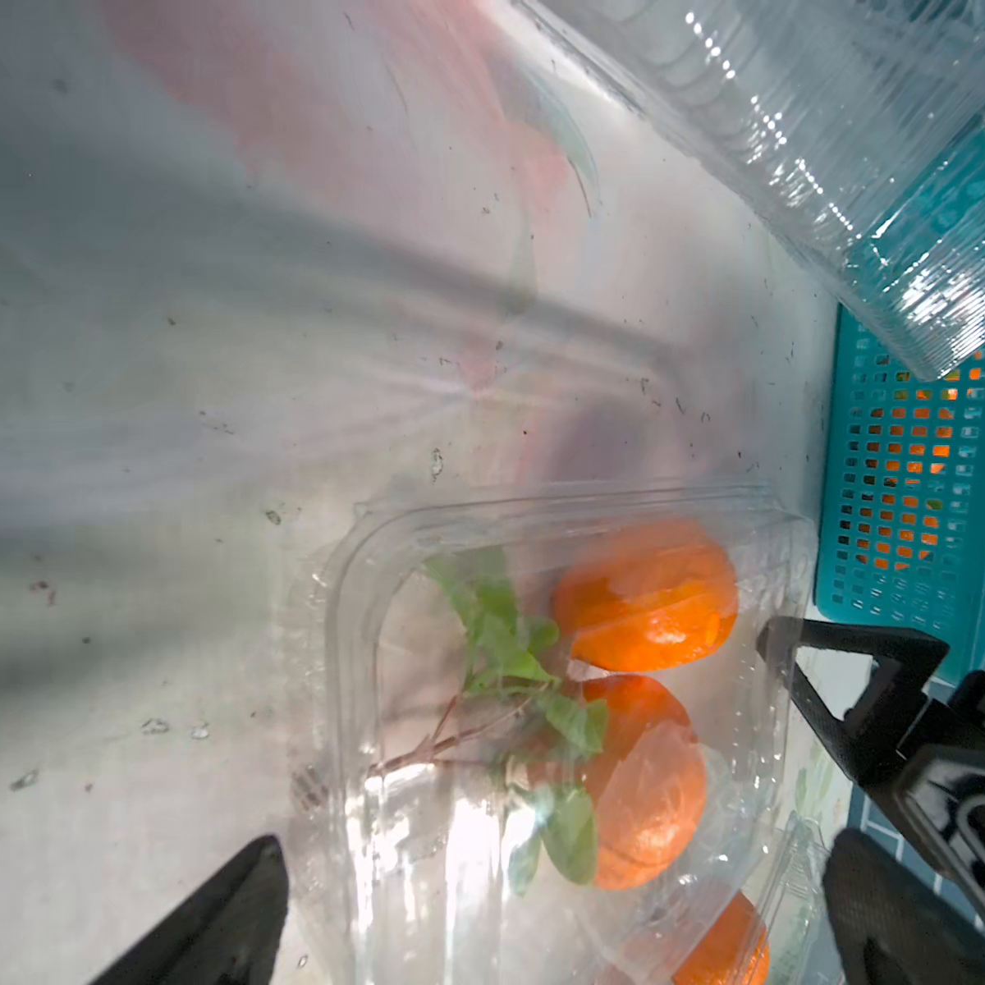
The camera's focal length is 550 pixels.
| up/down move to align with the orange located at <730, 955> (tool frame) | 21.5 cm down |
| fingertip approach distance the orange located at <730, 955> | 9.1 cm |
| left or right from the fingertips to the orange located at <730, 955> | right |
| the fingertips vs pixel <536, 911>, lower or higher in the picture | higher |
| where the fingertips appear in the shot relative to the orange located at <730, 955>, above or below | above |
